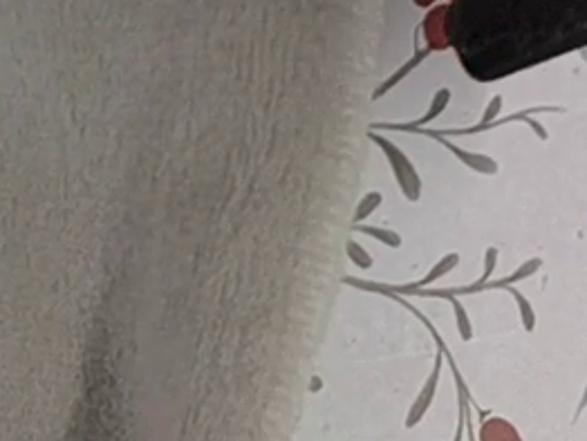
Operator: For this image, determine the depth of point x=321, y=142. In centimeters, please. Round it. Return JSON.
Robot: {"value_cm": 10}
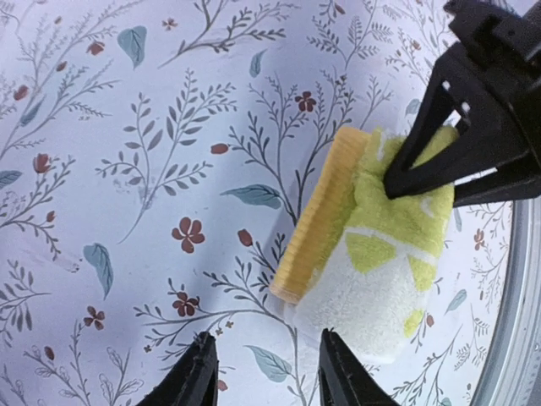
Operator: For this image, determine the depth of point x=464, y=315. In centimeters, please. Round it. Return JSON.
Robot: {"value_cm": 18}
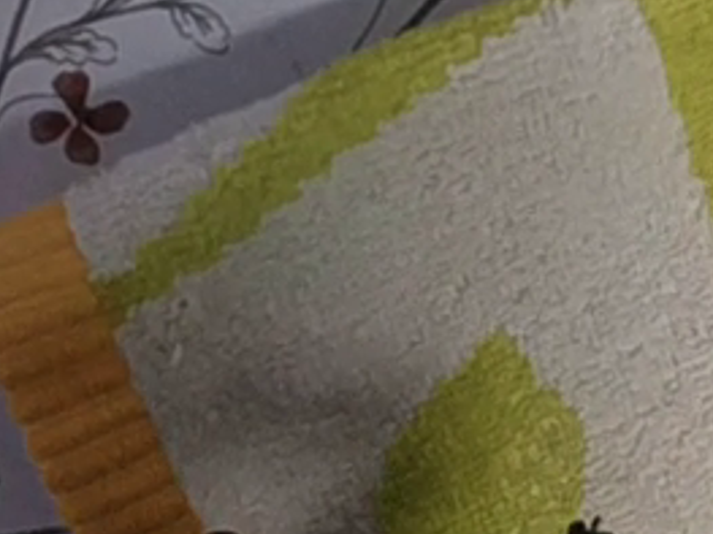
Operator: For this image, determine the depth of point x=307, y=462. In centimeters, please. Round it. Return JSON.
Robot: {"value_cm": 12}
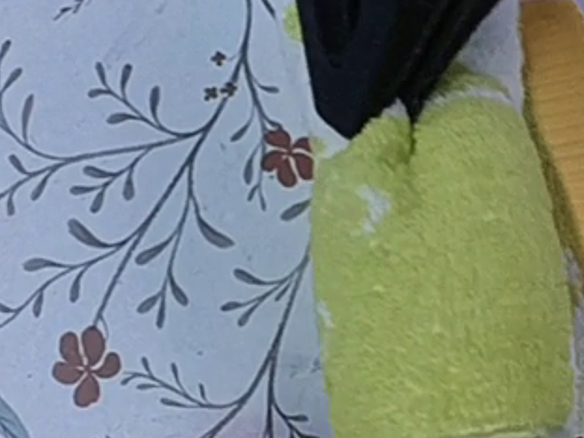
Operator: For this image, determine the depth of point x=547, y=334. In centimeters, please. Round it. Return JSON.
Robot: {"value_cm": 10}
